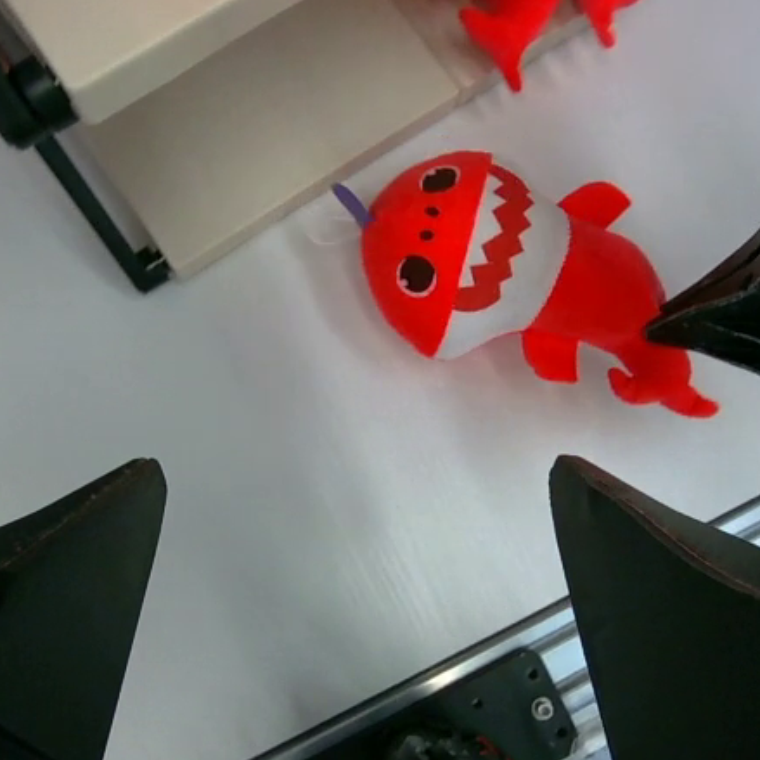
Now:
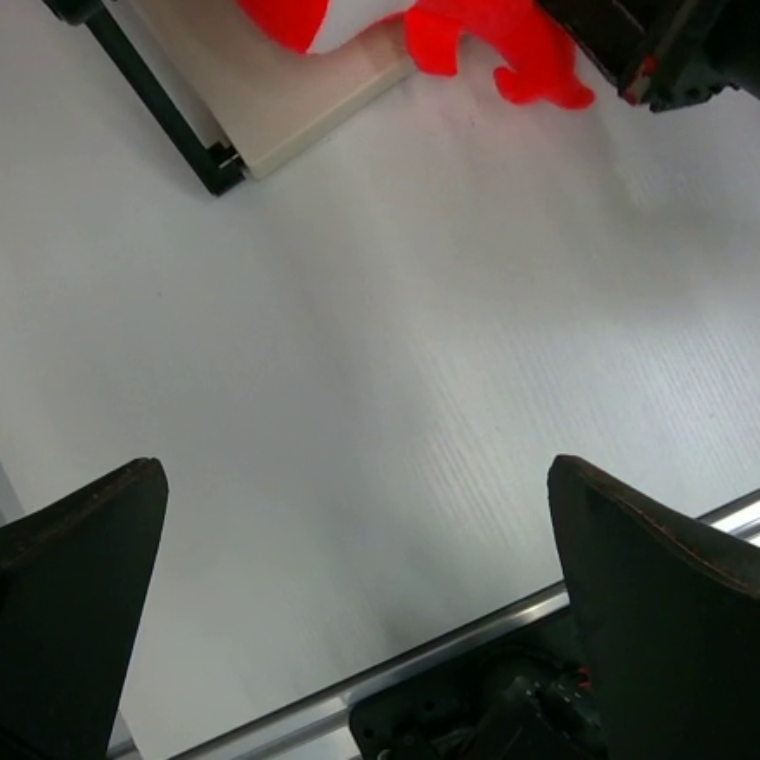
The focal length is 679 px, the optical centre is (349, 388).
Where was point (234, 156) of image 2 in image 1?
[160, 259]
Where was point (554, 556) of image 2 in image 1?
[454, 634]
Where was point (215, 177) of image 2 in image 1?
[142, 277]
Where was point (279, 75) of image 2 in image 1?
[203, 192]
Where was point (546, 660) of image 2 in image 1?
[445, 730]
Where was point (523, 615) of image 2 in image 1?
[425, 686]
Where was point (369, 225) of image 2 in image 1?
[282, 323]
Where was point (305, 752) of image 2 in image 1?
out of view
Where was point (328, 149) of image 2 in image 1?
[246, 256]
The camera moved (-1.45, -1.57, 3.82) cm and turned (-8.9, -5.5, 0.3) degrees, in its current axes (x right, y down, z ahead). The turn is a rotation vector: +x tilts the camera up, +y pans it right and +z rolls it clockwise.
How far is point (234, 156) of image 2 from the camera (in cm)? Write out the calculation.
Match in image 1: (160, 259)
Lens distortion: small
Corrected for the turn = (160, 259) rotated by (8.9, 5.5, -0.3) degrees = (221, 151)
Shift in x = 221 - 234 = -13 px
Pixels from centre = 221 - 349 = -128 px
Depth = (focal length * move right - pixels from centre * move ahead) / shift = (679 * (-1.45) - (-128) * 3.82) / (-13) = (-984.55 - (-488.96)) / (-13) = -495.59 / (-13) = 38.1 cm
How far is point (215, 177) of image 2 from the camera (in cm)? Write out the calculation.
Match in image 1: (142, 277)
Lens distortion: small
Corrected for the turn = (142, 277) rotated by (8.9, 5.5, -0.3) degrees = (204, 170)
Shift in x = 204 - 215 = -11 px
Pixels from centre = 204 - 349 = -145 px
Depth = (focal length * move right - pixels from centre * move ahead) / shift = (679 * (-1.45) - (-145) * 3.82) / (-11) = (-984.55 - (-553.9)) / (-11) = -430.65 / (-11) = 39.1 cm
